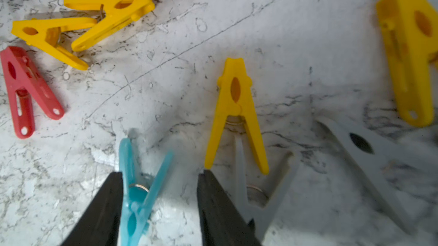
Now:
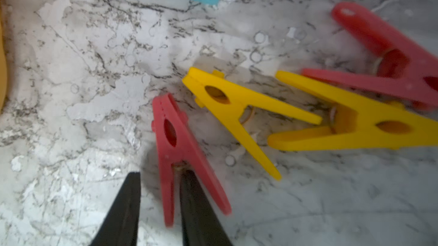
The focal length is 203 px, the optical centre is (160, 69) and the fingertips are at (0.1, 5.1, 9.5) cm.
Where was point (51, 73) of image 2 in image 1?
out of view
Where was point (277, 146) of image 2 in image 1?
[74, 48]
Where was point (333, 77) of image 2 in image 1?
out of view
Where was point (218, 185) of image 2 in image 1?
[57, 96]
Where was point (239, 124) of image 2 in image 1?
[50, 45]
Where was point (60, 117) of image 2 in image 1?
out of view
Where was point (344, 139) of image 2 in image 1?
[103, 24]
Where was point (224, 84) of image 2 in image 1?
[32, 22]
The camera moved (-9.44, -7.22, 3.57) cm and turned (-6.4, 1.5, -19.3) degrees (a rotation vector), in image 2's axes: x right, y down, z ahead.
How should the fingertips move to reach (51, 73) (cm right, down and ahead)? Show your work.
Match in image 1: out of view, so can't triangulate
Depth ~ 11.2 cm
Right of the camera = (x - centre x) * depth / focal length = (51 - 160) * 11.2 / 203 = -6.0 cm
Down from the camera = (y - centre y) * depth / focal length = (73 - 69) * 11.2 / 203 = 0.2 cm
From the fingertips = (right, down, depth) - fingertips = (-6.0, 0.2, 11.2) - (0.1, 5.1, 9.5) = (-6.1, -4.9, 1.7) cm
Is that point where the fingertips would close? no
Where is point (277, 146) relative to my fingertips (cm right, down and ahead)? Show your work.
Match in image 1: (74, 48)
Lens distortion: small
Corrected for the turn = (74, 48) rotated by (6.4, -1.5, 19.3) degrees = (82, -5)
Shift in x = 82 - 277 = -195 px
Pixels from centre = 82 - 160 = -78 px
Depth = (focal length * move right - pixels from centre * move ahead) / shift = (203 * (-9.44) - (-78) * 3.57) / (-195) = (-1916.32 - (-278.46)) / (-195) = -1637.86 / (-195) = 8.4 cm
Right of the camera ~ 4.9 cm
Down from the camera ~ 3.0 cm
From the fingertips = (right, down, depth) - fingertips = (4.9, 3.0, 8.4) - (0.1, 5.1, 9.5) = (4.8, -2.1, -1.1) cm
Is that point where the fingertips would close? no
